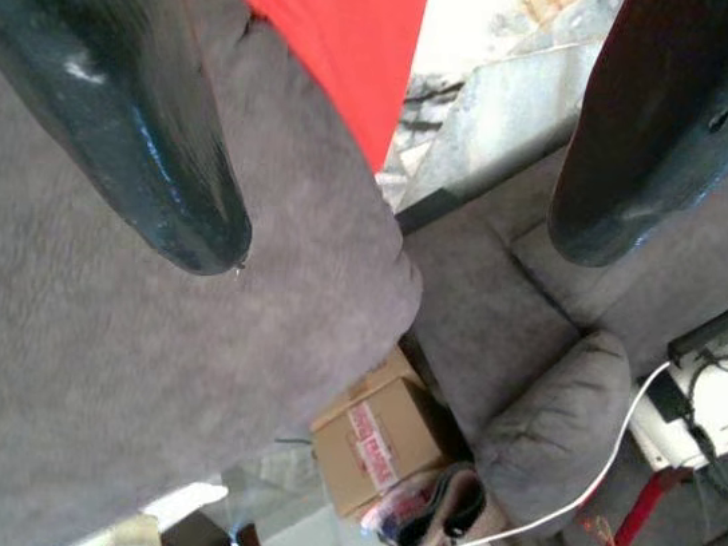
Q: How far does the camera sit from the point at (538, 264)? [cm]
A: The point at (538, 264) sits about 88.2 cm away.
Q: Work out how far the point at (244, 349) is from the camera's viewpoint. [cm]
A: Around 27.8 cm.
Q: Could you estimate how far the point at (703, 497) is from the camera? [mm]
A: 1069 mm from the camera.
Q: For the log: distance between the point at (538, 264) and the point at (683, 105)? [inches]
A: About 33.9 in, straight-line.
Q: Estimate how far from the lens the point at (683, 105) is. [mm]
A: That's 60 mm.
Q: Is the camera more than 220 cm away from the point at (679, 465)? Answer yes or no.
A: no
